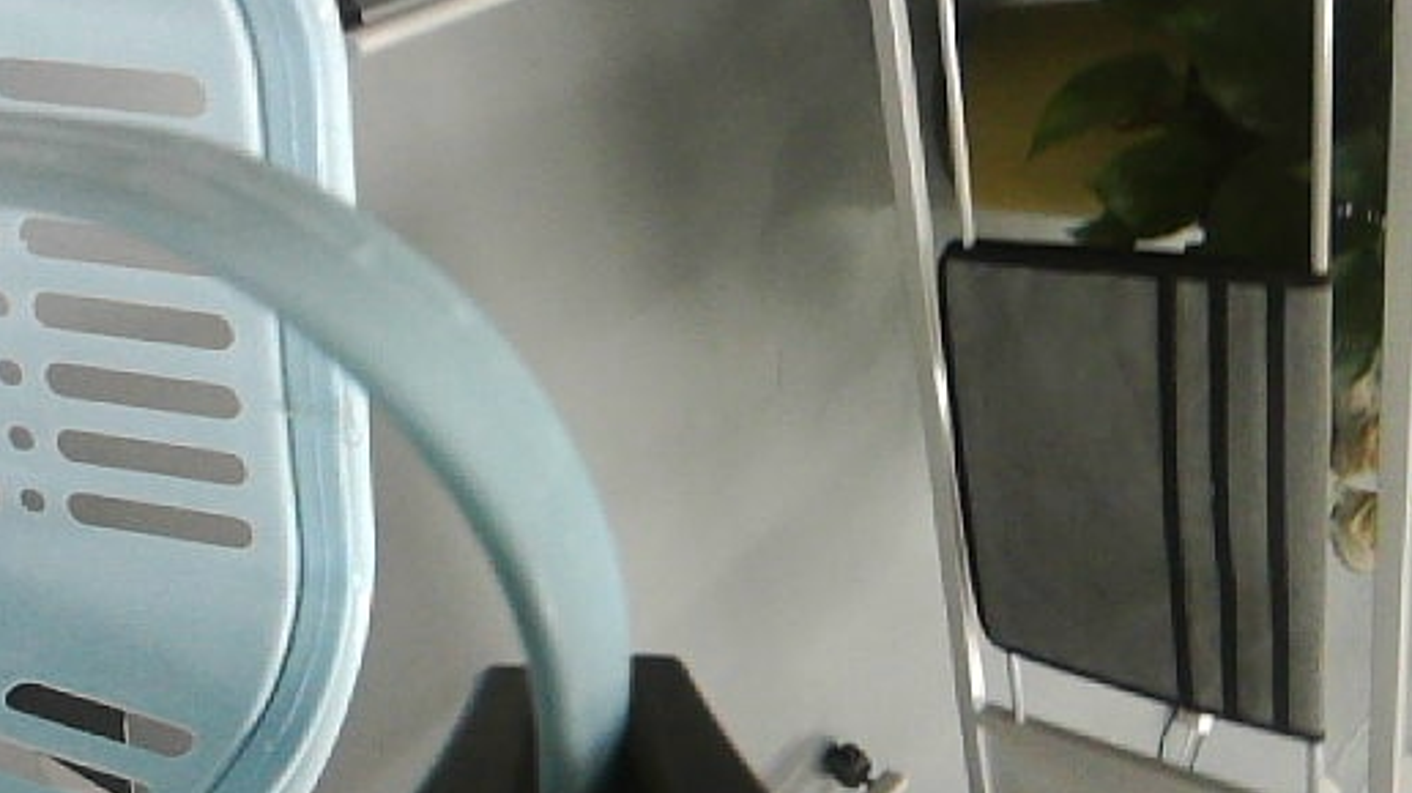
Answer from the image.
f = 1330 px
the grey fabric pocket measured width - 0.302 meters
